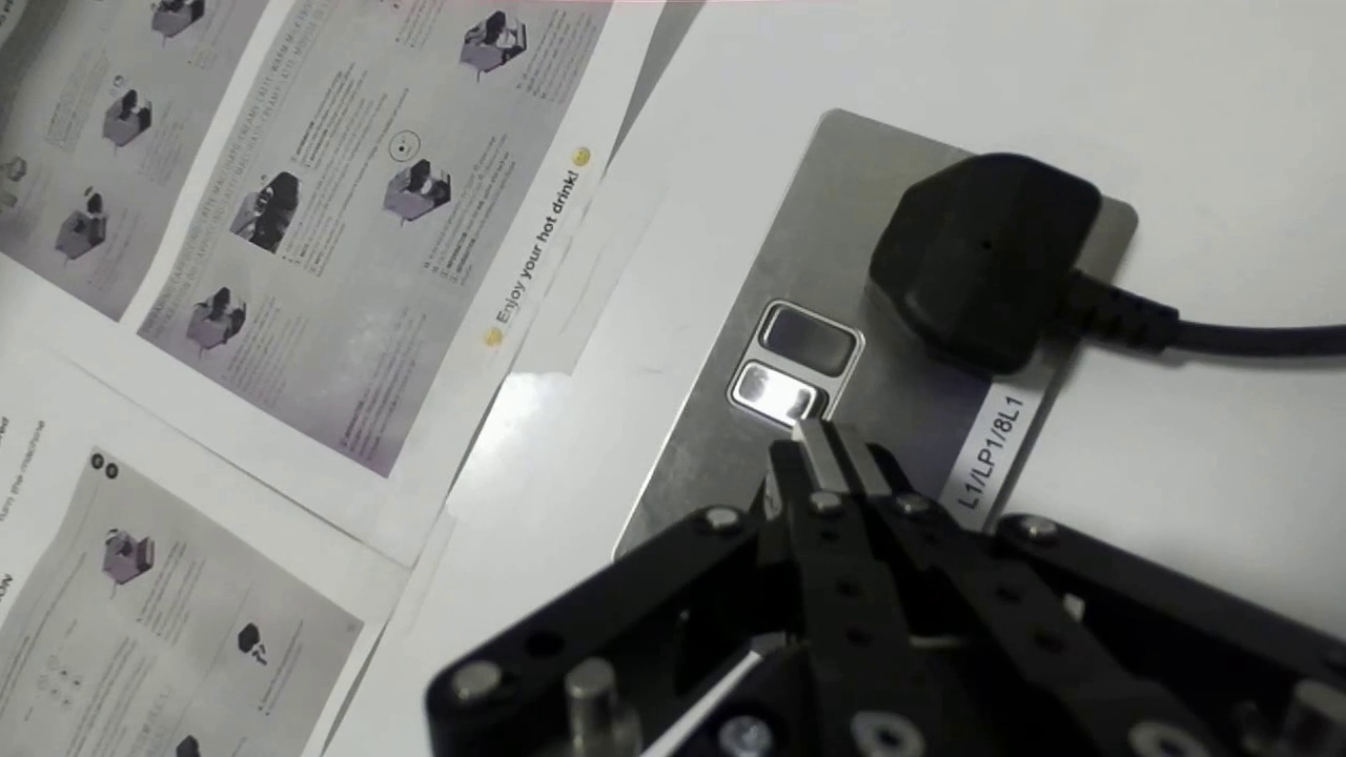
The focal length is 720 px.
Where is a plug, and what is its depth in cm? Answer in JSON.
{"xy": [983, 238], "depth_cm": 16.9}
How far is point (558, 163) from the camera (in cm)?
22.9
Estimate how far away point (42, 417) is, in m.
0.264
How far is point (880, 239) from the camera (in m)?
0.189
